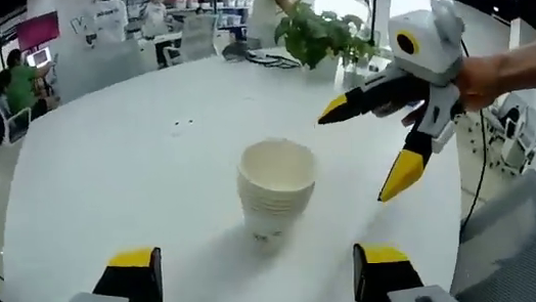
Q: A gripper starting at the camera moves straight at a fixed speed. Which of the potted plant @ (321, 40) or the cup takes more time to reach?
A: the potted plant
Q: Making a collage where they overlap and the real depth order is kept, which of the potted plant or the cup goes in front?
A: the cup
